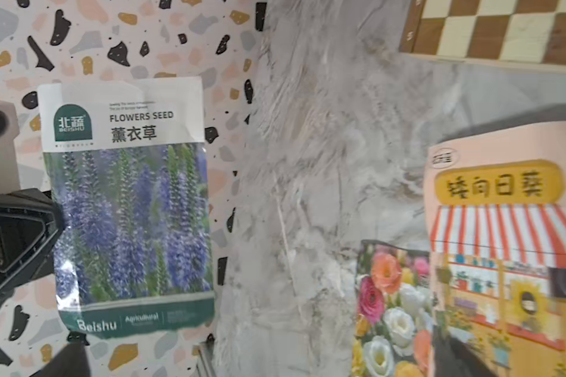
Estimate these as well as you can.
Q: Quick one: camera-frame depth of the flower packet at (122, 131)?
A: About 26.3 centimeters.
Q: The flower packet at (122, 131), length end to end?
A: About 15.8 centimeters.
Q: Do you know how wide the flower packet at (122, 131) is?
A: About 9.5 centimeters.
